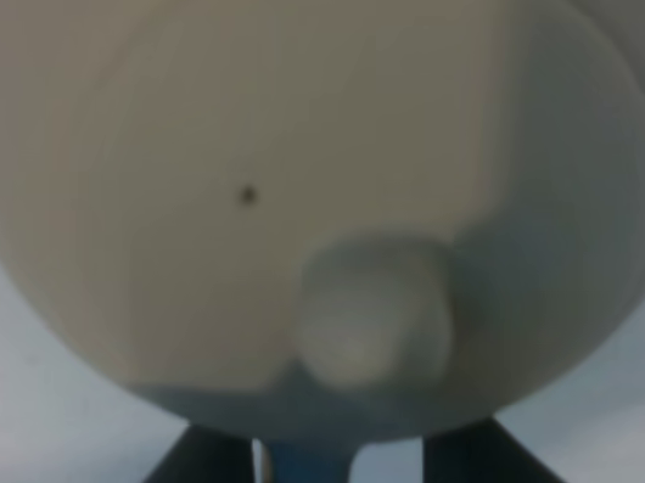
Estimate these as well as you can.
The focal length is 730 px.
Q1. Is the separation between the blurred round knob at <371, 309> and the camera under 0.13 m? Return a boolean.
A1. true

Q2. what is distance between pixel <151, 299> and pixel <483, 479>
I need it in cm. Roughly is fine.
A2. 4 cm

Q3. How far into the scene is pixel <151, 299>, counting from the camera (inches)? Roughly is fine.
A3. 3 in

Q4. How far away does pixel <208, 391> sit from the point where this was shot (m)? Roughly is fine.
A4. 0.08 m

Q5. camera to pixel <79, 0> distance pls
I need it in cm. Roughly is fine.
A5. 7 cm

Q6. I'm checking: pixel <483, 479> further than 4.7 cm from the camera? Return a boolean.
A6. true

